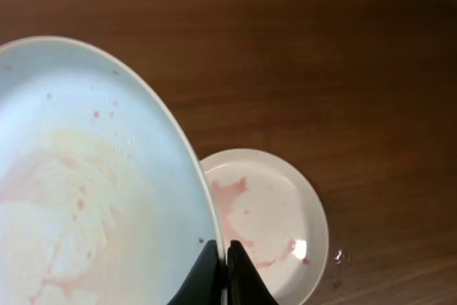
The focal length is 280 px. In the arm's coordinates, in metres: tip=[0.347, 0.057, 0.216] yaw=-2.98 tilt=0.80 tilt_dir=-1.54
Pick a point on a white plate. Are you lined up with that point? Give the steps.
White plate: pixel (270, 211)
Where the gripper would land, going straight down: (197, 254)
Offset right in the image: about 0.084 m
Offset up in the image: about 0.048 m
Image right, in the arm's axes = (cos(yaw), sin(yaw)) = (cos(-2.98), sin(-2.98)) = (-0.987, -0.161)
Image up, in the arm's axes = (-sin(yaw), cos(yaw)) = (0.161, -0.987)
Move = offset right * image right + offset up * image up = 0.084 * (-0.987, -0.161) + 0.048 * (0.161, -0.987) = (-0.075, -0.061) m
New position = tip + move = (0.347, 0.057) + (-0.075, -0.061) = (0.272, -0.004) m
Distance to move = sqrt((-0.075)^2 + (-0.061)^2) = 0.097 m
Lined up (within 0.02 m)? 0.097 >= 0.02, so no
